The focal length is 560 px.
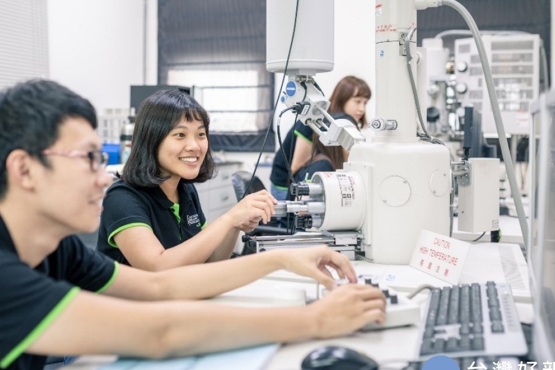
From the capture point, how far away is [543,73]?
10.8 feet

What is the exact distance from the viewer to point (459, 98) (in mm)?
3112

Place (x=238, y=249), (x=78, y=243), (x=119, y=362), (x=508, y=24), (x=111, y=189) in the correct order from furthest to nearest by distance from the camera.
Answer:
(x=508, y=24) → (x=238, y=249) → (x=111, y=189) → (x=78, y=243) → (x=119, y=362)

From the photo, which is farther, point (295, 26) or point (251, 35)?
point (251, 35)

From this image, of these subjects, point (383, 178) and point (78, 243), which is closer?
point (78, 243)

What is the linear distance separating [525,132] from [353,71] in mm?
1457

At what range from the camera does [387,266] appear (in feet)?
4.85

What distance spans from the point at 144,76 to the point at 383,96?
136 inches

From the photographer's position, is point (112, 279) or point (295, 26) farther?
point (295, 26)

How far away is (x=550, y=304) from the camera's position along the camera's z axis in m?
0.72

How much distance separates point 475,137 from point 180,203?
3.62 feet

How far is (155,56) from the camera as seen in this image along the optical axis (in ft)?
15.3

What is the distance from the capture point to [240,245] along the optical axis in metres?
3.13

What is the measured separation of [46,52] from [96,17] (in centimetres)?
67

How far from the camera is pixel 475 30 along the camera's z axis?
1572 millimetres

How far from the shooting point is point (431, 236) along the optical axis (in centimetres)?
142

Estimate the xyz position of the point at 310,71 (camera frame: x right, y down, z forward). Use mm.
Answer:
(95, -327, 1624)

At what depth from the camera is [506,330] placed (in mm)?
851

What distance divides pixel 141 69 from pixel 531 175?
13.3 ft

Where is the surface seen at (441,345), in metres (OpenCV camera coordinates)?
(0.23, 0.23, 0.82)

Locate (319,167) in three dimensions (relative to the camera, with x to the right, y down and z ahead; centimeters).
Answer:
(19, -8, 259)

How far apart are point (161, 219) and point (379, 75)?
73 centimetres

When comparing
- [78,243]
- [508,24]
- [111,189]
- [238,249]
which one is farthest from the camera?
[508,24]
